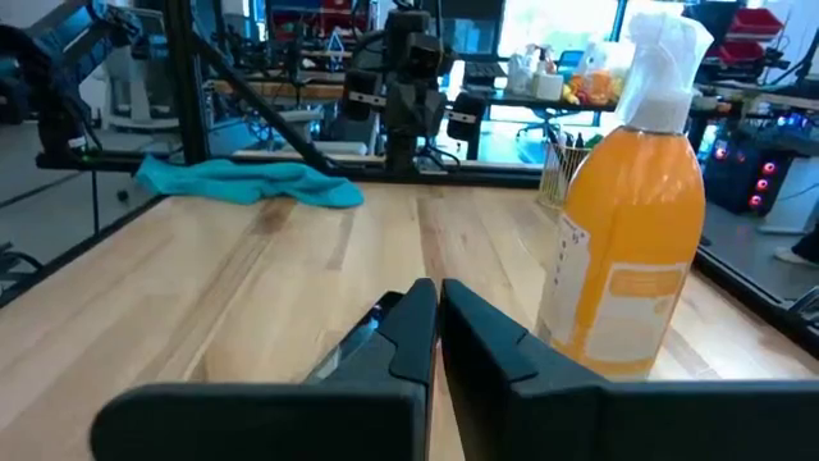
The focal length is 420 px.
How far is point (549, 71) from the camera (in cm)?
239.4
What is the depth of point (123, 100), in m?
2.693
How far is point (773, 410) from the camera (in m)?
0.035
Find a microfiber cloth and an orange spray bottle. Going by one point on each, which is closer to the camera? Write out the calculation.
Microfiber cloth: pixel (220, 179), depth ≈ 67.4 cm
Orange spray bottle: pixel (632, 217), depth ≈ 24.1 cm
Comparison: 24.1 < 67.4
Answer: orange spray bottle
